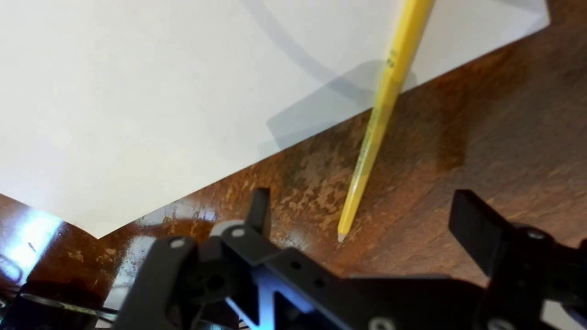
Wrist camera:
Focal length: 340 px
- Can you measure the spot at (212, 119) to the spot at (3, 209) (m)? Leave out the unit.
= 0.182
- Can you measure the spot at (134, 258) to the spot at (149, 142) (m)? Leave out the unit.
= 0.148
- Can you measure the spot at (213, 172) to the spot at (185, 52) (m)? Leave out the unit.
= 0.068
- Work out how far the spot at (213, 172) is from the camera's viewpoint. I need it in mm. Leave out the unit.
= 170
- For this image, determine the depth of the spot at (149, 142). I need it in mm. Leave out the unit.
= 157
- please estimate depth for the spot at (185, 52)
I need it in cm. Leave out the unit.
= 11.8
